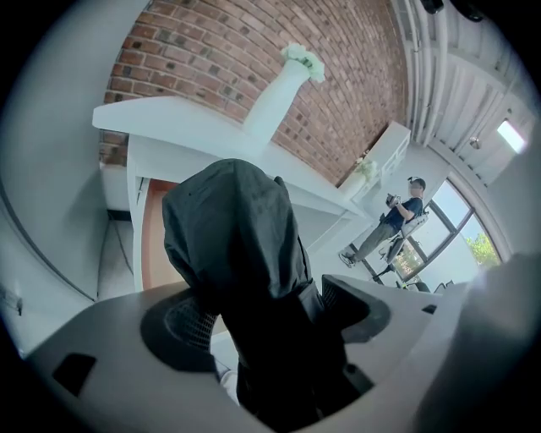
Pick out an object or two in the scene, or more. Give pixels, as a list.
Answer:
- person (393, 224)

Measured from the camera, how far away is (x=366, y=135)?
1166mm

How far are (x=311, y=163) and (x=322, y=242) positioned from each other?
735 mm

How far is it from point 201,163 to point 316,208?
41.4 centimetres

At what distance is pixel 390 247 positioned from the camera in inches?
82.33

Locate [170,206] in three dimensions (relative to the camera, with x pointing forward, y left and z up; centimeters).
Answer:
(7.7, 7.4, 0.6)

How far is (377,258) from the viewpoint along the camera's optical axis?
2.27 meters

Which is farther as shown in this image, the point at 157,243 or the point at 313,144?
the point at 313,144

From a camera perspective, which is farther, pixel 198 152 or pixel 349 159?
pixel 349 159

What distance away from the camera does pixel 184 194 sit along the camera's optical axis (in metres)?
0.08

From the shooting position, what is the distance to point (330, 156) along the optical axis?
117.1 centimetres

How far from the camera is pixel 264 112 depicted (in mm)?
281

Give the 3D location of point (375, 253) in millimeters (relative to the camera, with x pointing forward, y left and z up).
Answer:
(2290, -2239, -835)

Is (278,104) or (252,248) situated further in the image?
(278,104)

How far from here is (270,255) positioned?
0.271ft

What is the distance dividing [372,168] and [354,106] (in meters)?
0.61

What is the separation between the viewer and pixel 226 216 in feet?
0.27

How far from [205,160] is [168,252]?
13.2cm
